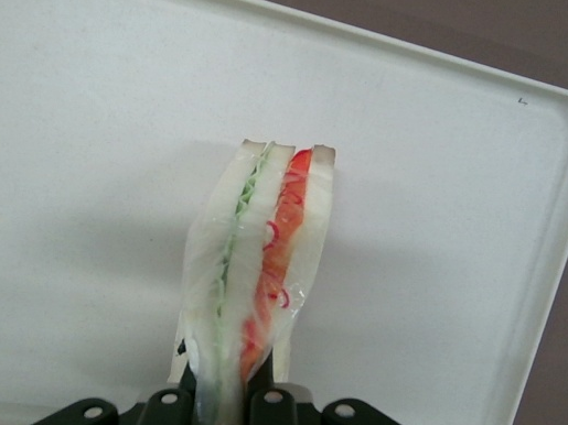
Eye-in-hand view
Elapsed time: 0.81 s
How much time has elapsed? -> The elapsed time is 0.81 s.
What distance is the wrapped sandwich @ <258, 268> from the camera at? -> About 5.6 in.
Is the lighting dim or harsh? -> Dim
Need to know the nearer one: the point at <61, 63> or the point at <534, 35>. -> The point at <61, 63>.
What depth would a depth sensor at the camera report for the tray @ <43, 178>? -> About 8.9 in.
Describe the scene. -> A black gripper is at a sandwich in clear wrapping, with layers of white bread and green and red-orange filling. Below it is a white, tray-like surface with a raised rim. A brownish surface shows beyond the rim.
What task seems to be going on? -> Picking up or placing a wrapped sandwich
